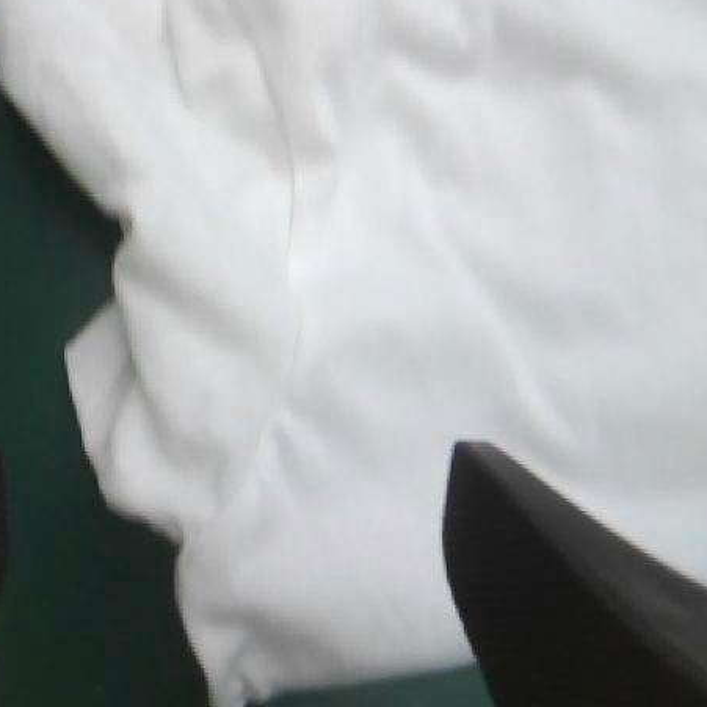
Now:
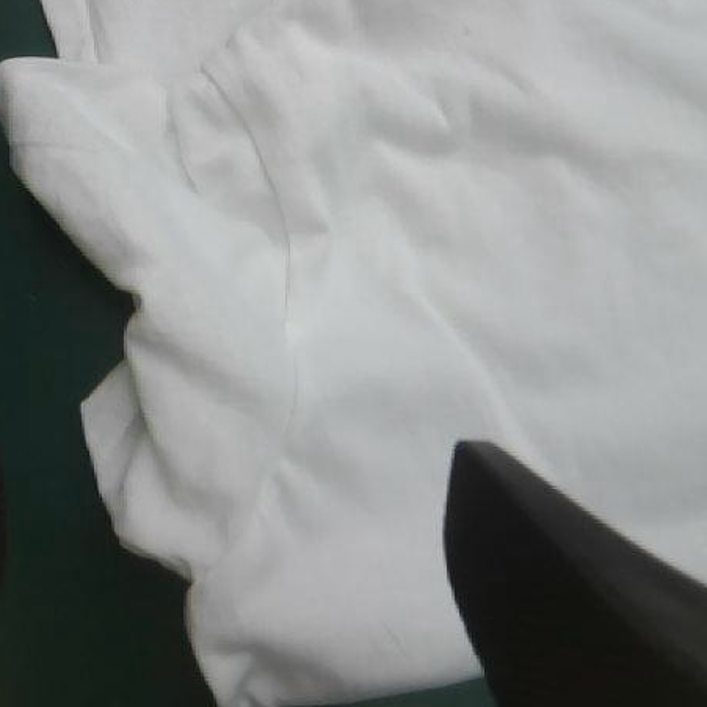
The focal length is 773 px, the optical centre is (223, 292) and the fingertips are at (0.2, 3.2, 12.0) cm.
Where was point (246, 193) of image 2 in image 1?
[248, 110]
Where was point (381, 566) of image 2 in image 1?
[386, 534]
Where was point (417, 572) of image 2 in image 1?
[423, 544]
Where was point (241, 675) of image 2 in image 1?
[234, 650]
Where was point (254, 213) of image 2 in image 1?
[256, 135]
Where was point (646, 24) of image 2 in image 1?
out of view
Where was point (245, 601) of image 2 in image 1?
[239, 567]
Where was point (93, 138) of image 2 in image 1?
[81, 37]
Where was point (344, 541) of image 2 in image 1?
[346, 505]
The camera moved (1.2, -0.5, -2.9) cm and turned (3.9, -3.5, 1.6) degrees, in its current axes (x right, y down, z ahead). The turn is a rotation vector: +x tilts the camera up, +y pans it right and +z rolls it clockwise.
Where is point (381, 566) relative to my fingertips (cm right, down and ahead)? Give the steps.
Same point in image 1: (386, 534)
Lens distortion: small
Without the rotation = (386, 534) rotated by (-3.9, 3.5, -1.6) degrees = (448, 592)
Disparity in x = 448 - 381 = 67 px
Pixels from centre = 448 - 223 = 225 px
Depth = (focal length · move right - pixels from centre · move ahead) / disparity = (773 · 1.2 - 225 · (-2.9)) / 67 = (927.6 - (-652.5)) / 67 = 1580.1 / 67 = 23.6 cm
Right of the camera = (x - centre x) · depth / focal length = (381 - 223) · 23.6 / 773 = 4.8 cm
Down from the camera = (y - centre y) · depth / focal length = (566 - 292) · 23.6 / 773 = 8.4 cm
From the fingertips = (right, down, depth) - fingertips = (4.8, 8.4, 23.6) - (0.2, 3.2, 12.0) = (4.6, 5.2, 11.6) cm
Between the fingers? no
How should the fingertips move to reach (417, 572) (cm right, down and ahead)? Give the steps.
Same point in image 1: (423, 544)
Lens distortion: small
Without the rotation = (423, 544) rotated by (-3.9, 3.5, -1.6) degrees = (488, 602)
Disparity in x = 488 - 417 = 71 px
Pixels from centre = 488 - 223 = 265 px
Depth = (focal length · move right - pixels from centre · move ahead) / disparity = (773 · 1.2 - 265 · (-2.9)) / 71 = (927.6 - (-768.5)) / 71 = 1696.1 / 71 = 23.9 cm
Right of the camera = (x - centre x) · depth / focal length = (417 - 223) · 23.9 / 773 = 6.0 cm
Down from the camera = (y - centre y) · depth / focal length = (572 - 292) · 23.9 / 773 = 8.7 cm
From the fingertips = (right, down, depth) - fingertips = (6.0, 8.7, 23.9) - (0.2, 3.2, 12.0) = (5.8, 5.5, 11.9) cm
Between the fingers? no
